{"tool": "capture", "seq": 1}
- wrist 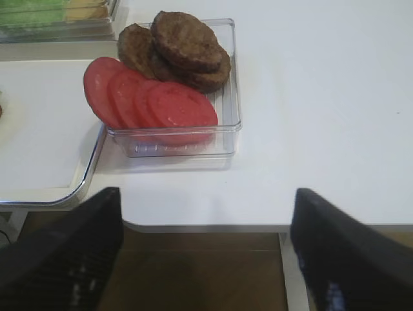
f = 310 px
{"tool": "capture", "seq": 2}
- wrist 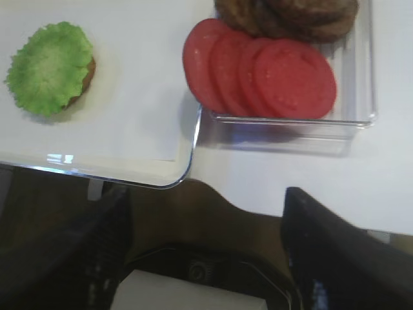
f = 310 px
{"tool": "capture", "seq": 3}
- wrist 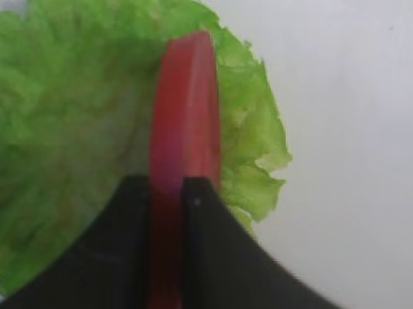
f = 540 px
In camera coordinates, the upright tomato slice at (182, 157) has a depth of 11.8 centimetres.
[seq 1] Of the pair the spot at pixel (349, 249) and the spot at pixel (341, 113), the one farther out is the spot at pixel (341, 113).
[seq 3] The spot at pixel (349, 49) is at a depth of 20.5 centimetres.
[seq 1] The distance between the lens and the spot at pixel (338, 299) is 8.4 centimetres.
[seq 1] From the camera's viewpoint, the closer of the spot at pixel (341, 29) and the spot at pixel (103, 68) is the spot at pixel (103, 68).
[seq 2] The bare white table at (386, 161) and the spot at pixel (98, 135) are 28.8 centimetres apart.
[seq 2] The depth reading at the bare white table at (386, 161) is 27.4 centimetres.
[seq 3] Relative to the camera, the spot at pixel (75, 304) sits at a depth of 6.9 centimetres.
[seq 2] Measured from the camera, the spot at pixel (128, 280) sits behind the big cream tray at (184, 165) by 52.9 centimetres.
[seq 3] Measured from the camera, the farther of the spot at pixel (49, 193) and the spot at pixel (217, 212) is the spot at pixel (49, 193).
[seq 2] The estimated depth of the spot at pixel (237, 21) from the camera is 28.9 centimetres.
